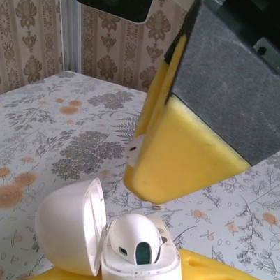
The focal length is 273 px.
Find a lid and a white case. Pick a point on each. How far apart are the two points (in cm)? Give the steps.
Lid: pixel (67, 230), depth: about 6.1 cm
White case: pixel (140, 279), depth: about 5.9 cm
Gap in the image plane: about 1.9 cm
Depth gap = 6.1 - 5.9 = 0.2 cm
Distance = sqrt(gap in the image plane^2 + depth gap^2) = sqrt(1.9^2 + 0.2^2) = 1.9 cm
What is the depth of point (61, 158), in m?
0.455
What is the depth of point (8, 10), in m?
0.598
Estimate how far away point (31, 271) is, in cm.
28.8
